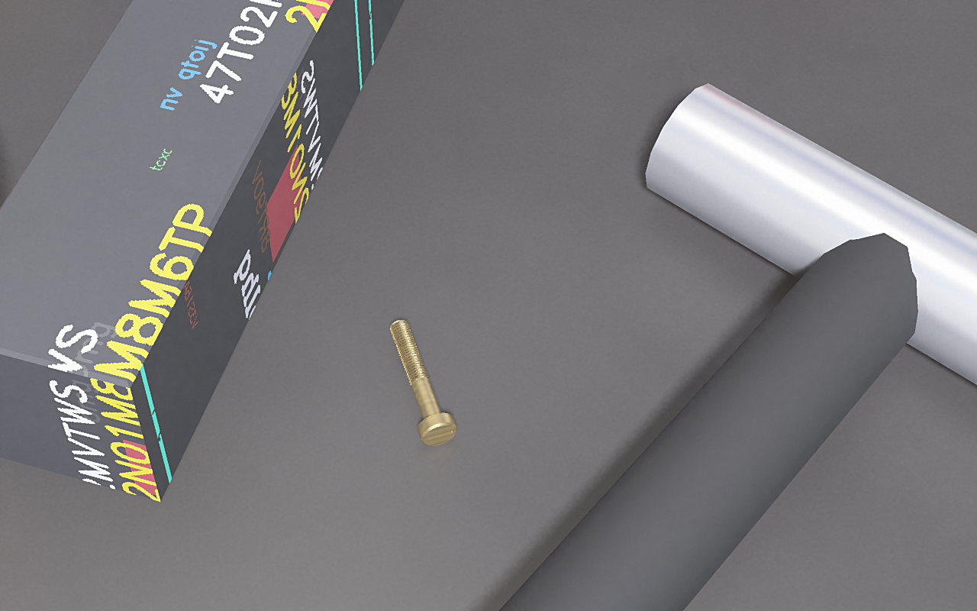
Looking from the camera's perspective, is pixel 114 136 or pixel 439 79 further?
pixel 439 79

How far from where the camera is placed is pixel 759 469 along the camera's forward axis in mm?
309

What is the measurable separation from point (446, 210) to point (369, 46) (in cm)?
4.8

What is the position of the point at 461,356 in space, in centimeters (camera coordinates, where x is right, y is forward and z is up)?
(-0.6, 35.1, -1.1)

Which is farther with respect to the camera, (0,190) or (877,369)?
(0,190)

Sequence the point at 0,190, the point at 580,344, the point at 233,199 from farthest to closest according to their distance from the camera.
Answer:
the point at 0,190 → the point at 580,344 → the point at 233,199

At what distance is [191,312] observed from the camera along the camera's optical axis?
31.9 centimetres

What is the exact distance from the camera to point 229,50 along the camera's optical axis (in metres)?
0.348

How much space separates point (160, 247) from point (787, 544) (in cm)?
13.3

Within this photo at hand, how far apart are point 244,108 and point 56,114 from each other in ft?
0.246

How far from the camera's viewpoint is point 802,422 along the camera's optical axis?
31.6 cm

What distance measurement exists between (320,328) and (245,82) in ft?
0.177

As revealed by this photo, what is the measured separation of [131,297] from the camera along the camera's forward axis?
0.308 metres

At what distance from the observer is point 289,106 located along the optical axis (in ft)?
1.139

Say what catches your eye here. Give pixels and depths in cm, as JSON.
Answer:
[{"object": "bolt", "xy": [425, 397], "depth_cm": 33.8}]

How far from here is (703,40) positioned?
41.0 cm

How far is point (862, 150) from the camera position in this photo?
15.29 inches

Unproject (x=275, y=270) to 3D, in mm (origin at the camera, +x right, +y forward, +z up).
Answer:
(-46, 364, 8)
